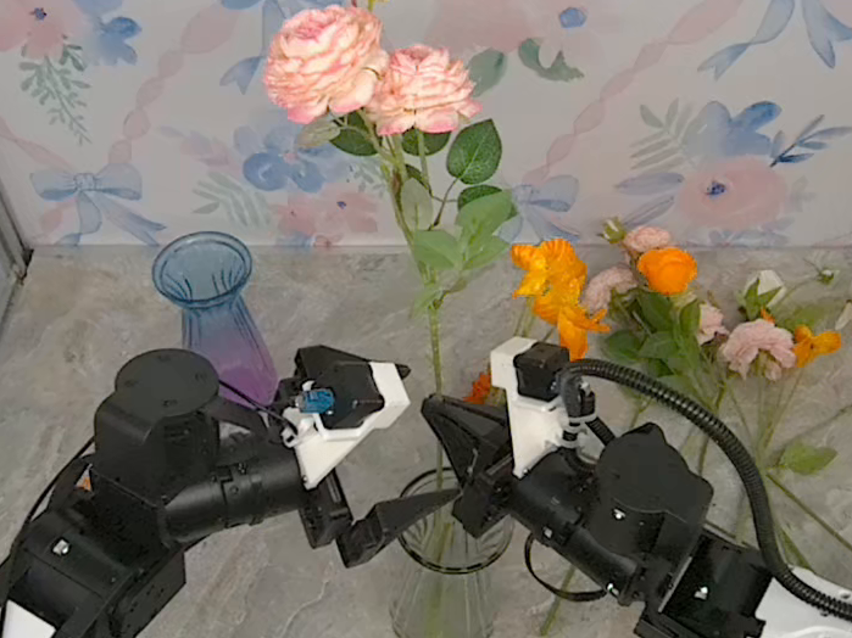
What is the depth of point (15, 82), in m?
1.062
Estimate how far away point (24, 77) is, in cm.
106.0
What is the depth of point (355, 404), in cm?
50.8
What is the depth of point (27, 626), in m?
0.475
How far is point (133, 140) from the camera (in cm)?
113.1
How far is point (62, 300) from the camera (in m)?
1.188
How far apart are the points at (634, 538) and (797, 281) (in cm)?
76.9
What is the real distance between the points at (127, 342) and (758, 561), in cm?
80.7
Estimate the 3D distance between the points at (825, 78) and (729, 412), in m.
0.406
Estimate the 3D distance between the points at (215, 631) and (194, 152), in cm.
58.4
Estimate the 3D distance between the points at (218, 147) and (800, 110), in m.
0.714
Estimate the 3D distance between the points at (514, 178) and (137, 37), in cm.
48.9
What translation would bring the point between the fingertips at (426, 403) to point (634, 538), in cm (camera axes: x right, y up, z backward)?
12.5, -7.5, 14.7
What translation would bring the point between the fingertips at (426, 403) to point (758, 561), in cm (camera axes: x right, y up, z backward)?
21.0, -9.4, 12.8
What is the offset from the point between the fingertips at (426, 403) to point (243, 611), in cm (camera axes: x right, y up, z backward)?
-17.9, -22.4, -20.7
